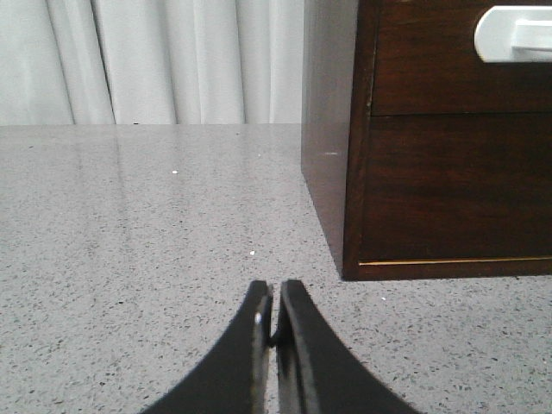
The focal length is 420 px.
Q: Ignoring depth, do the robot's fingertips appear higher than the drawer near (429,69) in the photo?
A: No.
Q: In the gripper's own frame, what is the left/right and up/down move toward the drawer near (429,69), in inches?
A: Right by 3.6 in, then up by 2.0 in.
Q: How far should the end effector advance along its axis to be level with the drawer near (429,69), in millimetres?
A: Roughly 158 mm.
